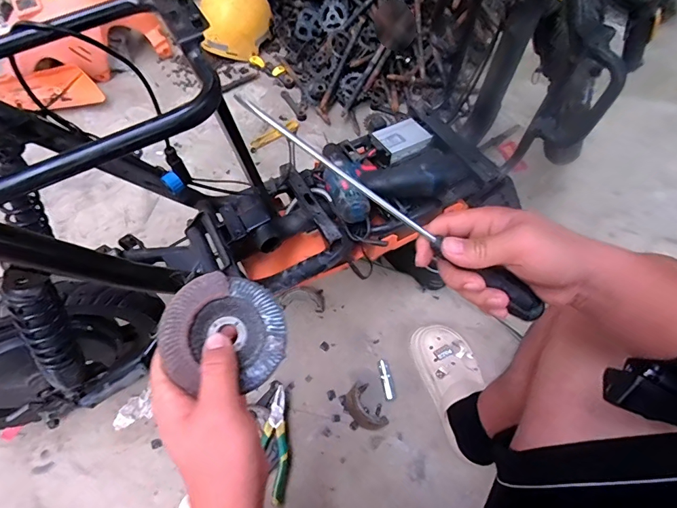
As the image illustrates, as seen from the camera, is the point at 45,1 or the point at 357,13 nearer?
the point at 45,1

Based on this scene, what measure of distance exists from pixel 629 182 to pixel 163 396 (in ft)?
4.79

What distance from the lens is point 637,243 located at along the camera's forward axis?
1.17 m

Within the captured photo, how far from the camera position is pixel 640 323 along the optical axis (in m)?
0.33

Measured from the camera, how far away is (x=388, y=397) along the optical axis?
847mm

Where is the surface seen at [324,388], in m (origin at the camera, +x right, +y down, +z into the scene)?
(-0.030, 0.288, 0.863)

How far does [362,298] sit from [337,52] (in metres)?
0.77

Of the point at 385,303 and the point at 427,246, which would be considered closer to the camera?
the point at 427,246

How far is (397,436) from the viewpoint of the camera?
83.1cm

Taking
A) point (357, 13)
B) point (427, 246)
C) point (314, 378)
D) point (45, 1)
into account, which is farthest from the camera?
point (357, 13)

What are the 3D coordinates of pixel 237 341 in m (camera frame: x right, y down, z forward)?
(-0.079, 0.068, 0.310)

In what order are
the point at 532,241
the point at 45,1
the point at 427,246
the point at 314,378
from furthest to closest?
the point at 45,1 > the point at 314,378 > the point at 427,246 > the point at 532,241

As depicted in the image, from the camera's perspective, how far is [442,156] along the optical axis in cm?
78.8

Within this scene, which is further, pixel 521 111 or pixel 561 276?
pixel 521 111

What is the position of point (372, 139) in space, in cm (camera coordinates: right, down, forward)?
(6.5, -22.2, 78.6)

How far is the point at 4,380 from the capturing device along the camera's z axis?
23.62 inches

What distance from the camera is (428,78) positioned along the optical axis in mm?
1316

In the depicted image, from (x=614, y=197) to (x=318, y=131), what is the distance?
89.9cm

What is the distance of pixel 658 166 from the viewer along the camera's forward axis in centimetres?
135.0

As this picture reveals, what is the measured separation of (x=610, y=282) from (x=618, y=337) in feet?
0.20

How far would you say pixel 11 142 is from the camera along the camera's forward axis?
46.3cm

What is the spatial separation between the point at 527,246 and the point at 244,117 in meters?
1.06

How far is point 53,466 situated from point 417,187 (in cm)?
87.6
